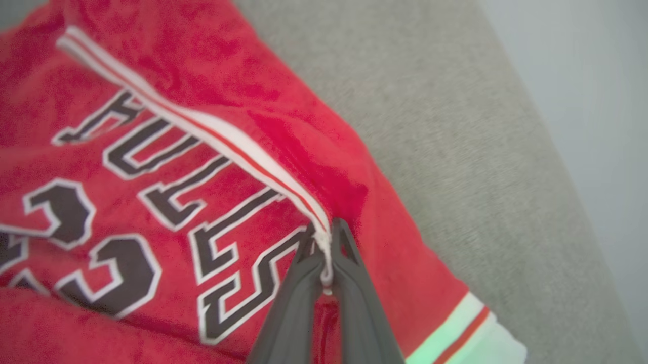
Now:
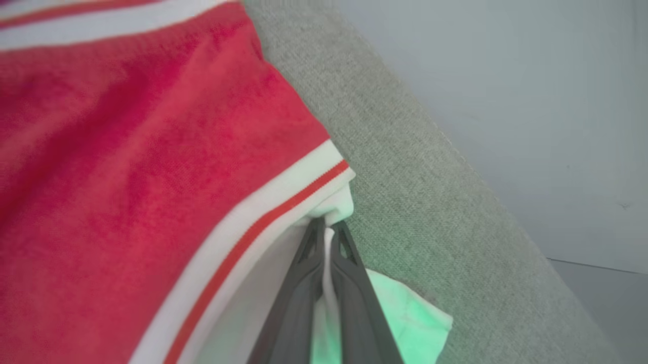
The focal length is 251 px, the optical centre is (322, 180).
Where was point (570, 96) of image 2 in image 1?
out of view
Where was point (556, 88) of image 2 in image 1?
out of view
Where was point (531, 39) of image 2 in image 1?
out of view
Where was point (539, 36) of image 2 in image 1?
out of view
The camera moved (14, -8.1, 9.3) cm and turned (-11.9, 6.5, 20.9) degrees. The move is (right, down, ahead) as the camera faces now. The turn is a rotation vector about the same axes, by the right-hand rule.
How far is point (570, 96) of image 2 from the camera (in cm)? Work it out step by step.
In image 1: out of view, so can't triangulate
Depth by eye ≈ 15.2 cm
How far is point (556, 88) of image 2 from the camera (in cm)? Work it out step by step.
In image 1: out of view, so can't triangulate
Depth by eye ≈ 15.4 cm
